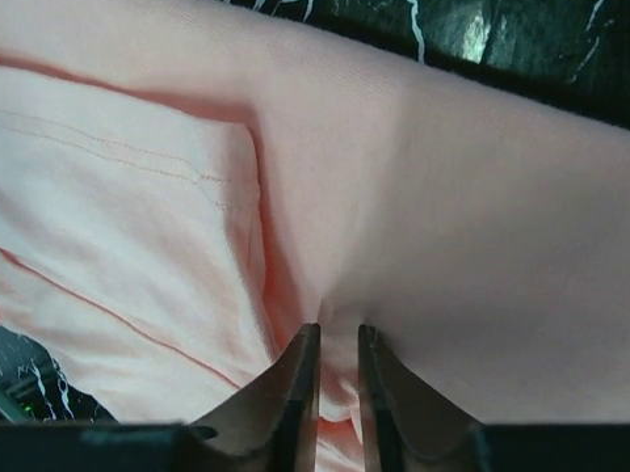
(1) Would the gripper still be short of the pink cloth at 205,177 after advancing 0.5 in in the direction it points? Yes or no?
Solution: Yes.
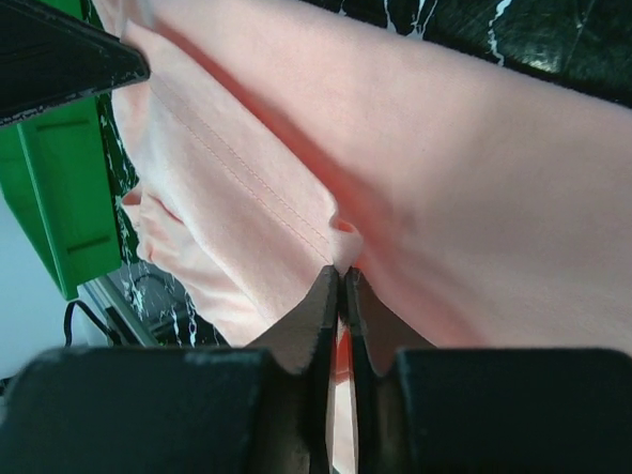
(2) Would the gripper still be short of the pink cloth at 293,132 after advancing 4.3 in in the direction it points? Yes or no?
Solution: No.
